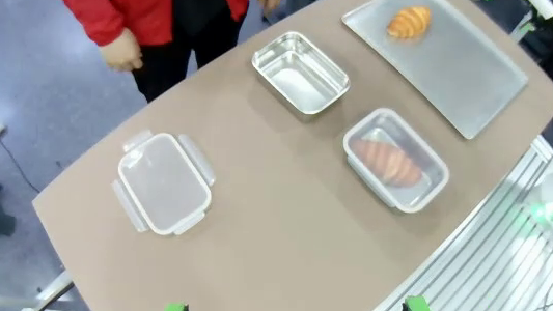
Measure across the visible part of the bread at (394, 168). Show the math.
Physical size ≈ 13.4 cm
Edge pixels: (362, 139), (412, 185)
Size in the image = √((412 - 362)² + (185 - 139)²) = 68 px
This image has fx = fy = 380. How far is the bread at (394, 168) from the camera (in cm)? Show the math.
Depth = focal length × physical size / size in the image = 380 × 13.4 / 68 = 74.9 cm
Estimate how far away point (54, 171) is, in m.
1.55
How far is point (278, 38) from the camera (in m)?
0.73
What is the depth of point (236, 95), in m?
0.74
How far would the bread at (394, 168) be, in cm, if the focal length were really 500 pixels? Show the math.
Depth = focal length × physical size / size in the image = 500 × 13.4 / 68 = 98.5 cm
